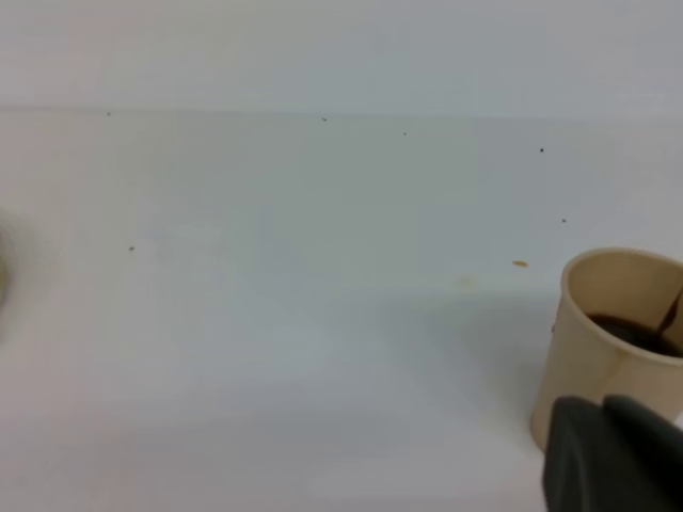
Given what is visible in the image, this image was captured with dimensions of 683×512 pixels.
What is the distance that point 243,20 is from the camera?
0.556 meters

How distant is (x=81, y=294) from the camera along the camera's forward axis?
0.360 meters

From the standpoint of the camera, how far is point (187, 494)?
276 mm

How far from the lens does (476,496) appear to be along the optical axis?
0.300m

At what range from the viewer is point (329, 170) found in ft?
1.680

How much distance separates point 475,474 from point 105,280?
0.226 meters

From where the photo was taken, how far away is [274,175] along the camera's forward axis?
493mm

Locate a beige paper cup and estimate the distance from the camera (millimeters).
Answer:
(614,342), 267 millimeters

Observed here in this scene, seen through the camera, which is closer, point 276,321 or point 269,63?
point 276,321

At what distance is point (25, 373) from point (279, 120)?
339 mm

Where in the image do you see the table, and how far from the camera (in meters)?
(320, 268), 0.410 meters

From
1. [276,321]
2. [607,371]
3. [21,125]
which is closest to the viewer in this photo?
[607,371]

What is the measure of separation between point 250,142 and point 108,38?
15.2cm

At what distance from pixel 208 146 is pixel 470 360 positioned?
0.906 feet

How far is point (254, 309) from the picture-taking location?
37.0 centimetres

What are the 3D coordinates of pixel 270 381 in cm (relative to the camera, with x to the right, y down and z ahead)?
(-3.0, 5.4, 33.0)

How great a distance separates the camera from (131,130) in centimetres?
52.5

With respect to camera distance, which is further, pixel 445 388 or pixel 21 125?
pixel 21 125

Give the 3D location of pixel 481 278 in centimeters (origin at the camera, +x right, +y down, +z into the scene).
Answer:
(10.0, 0.3, 42.6)
